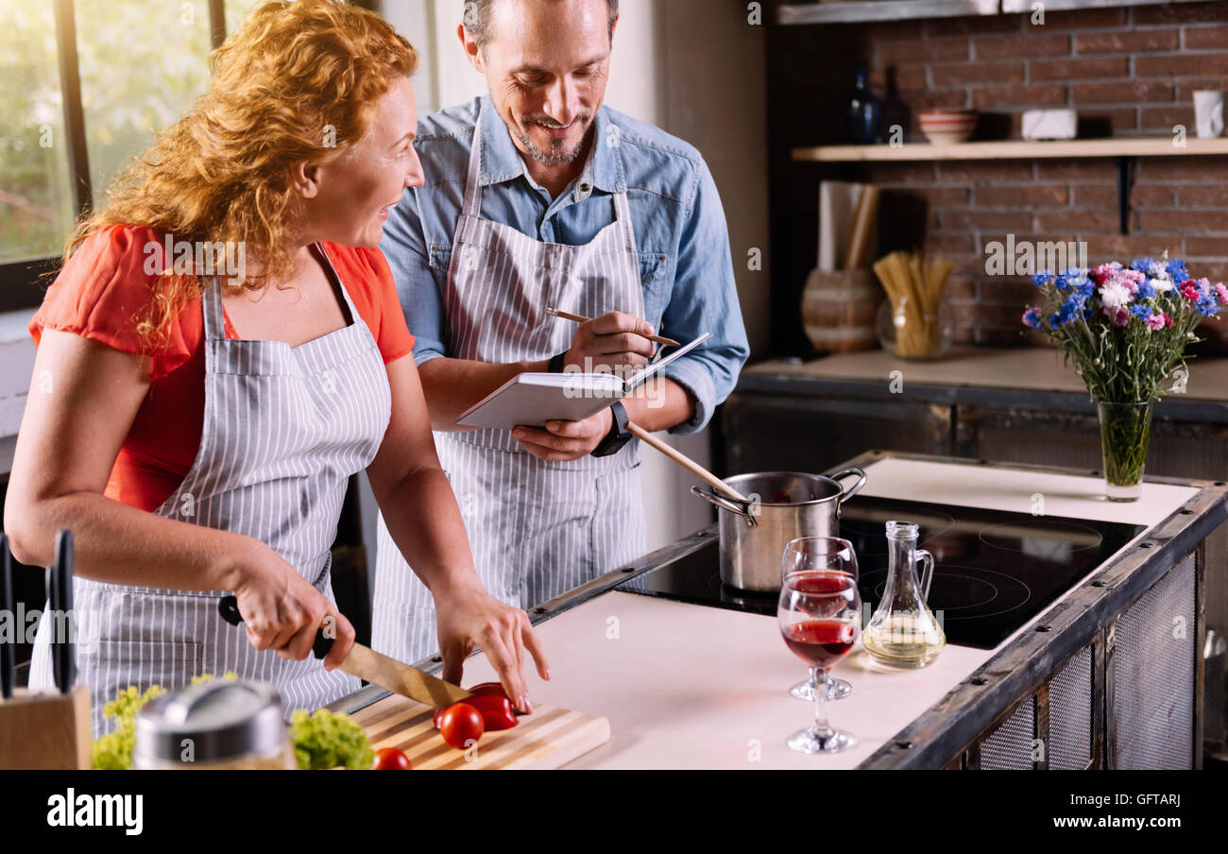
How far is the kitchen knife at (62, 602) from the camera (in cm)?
99.8
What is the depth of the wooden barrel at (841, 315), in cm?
437.5
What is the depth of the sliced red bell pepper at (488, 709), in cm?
150.0
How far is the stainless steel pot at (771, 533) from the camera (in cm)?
201.4
